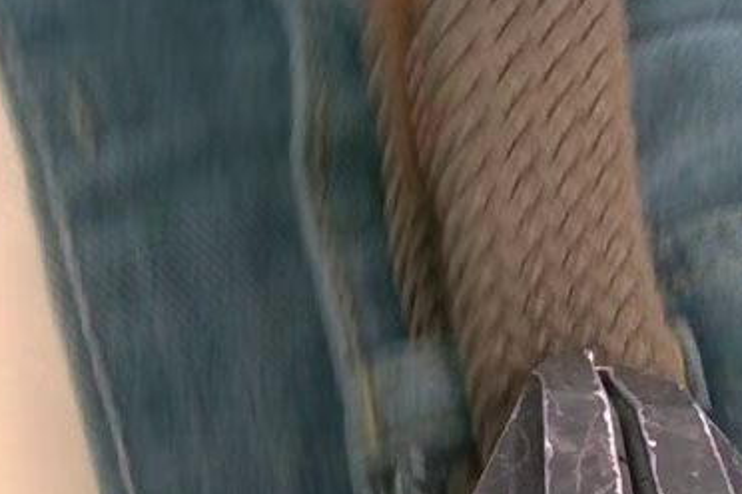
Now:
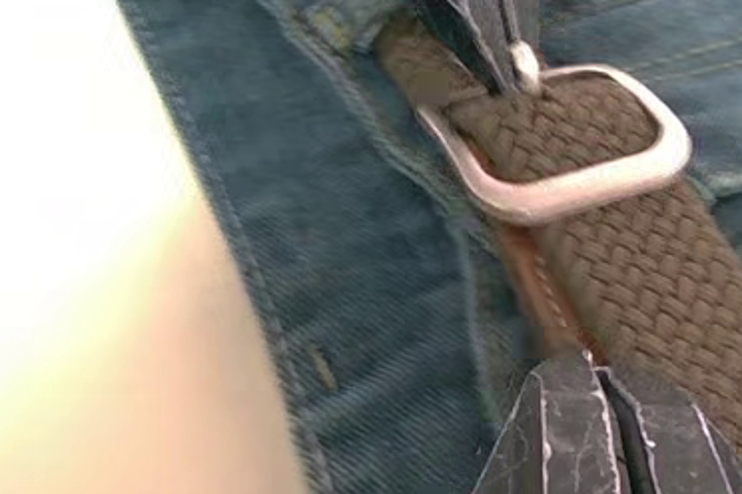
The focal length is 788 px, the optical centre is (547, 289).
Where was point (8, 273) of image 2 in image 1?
out of view
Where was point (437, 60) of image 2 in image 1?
out of view
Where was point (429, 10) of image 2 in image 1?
out of view
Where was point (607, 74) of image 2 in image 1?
out of view
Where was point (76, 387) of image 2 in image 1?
out of view
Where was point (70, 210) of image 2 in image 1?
out of view
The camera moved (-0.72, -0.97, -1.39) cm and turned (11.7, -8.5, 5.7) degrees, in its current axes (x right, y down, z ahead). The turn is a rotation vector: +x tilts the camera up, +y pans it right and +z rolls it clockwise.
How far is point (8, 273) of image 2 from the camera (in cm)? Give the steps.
In image 1: out of view, so can't triangulate
Depth ~ 15.8 cm
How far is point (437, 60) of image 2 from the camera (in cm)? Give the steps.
In image 1: out of view, so can't triangulate
Depth ~ 14.3 cm
